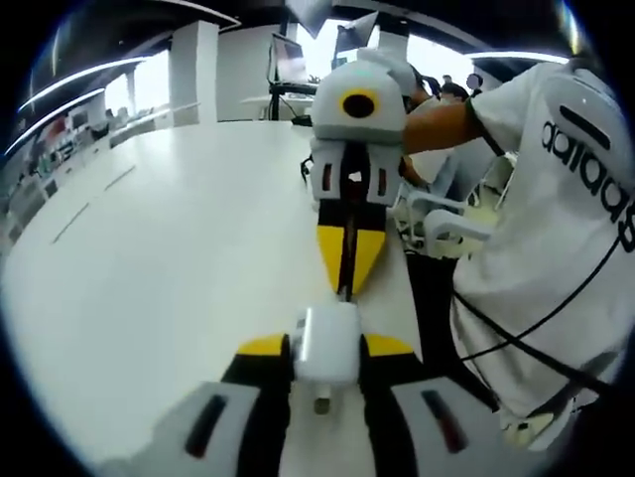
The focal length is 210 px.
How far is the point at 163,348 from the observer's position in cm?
10.1

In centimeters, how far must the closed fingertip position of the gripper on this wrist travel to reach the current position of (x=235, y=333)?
5.9

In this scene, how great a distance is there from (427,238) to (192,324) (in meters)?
0.487

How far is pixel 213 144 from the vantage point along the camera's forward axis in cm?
43.6

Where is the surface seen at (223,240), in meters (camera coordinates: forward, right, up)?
(0.191, -0.097, -0.003)

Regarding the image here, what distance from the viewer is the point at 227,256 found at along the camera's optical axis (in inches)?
6.95

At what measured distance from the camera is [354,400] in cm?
9.8

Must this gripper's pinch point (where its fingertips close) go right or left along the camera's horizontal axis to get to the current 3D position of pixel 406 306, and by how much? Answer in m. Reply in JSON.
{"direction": "right", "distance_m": 0.072}

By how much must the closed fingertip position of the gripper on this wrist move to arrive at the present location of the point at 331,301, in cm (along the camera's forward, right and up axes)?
(3.0, 1.0, 0.2)

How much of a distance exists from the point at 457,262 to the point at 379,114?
349mm

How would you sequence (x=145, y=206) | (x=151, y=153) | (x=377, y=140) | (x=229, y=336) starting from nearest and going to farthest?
(x=229, y=336) → (x=377, y=140) → (x=145, y=206) → (x=151, y=153)

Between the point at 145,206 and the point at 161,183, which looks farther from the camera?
the point at 161,183

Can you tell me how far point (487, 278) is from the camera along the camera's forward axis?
23.4cm

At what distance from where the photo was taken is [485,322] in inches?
7.97

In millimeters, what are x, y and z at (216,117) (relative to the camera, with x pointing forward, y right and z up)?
(3910, -2494, 2859)

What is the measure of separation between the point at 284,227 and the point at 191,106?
4.170m

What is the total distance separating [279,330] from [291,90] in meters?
0.894

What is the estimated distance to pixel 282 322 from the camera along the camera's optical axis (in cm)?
13.7

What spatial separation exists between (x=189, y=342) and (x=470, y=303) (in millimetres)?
347

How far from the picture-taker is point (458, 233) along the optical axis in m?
0.417

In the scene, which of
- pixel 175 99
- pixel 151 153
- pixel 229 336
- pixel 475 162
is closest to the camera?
pixel 229 336

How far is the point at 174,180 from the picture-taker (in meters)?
0.285

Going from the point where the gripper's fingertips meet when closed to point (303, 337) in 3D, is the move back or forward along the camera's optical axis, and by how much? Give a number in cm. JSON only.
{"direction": "back", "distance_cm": 2.4}

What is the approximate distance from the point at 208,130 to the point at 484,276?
2.735 feet

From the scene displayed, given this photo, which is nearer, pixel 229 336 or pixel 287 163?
pixel 229 336

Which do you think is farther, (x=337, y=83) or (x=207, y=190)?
(x=207, y=190)

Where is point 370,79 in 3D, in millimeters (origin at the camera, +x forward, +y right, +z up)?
(116, 35, 114)
